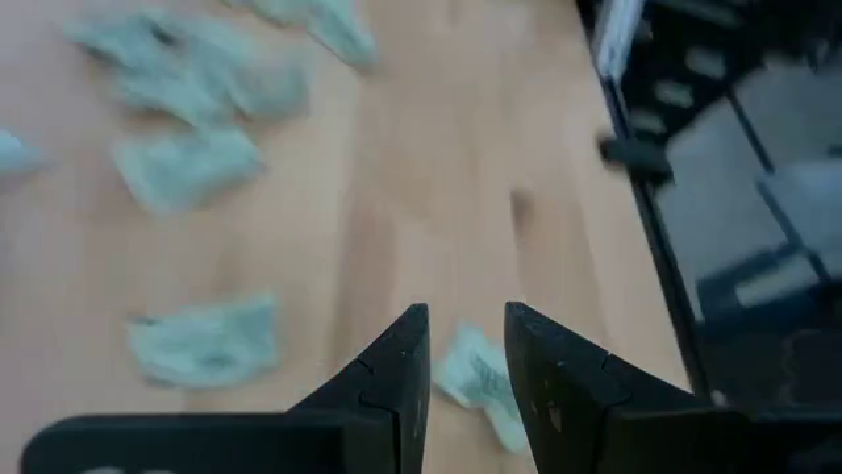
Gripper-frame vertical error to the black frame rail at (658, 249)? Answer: 1.4 in down
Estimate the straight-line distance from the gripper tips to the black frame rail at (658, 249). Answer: ~7.7 in
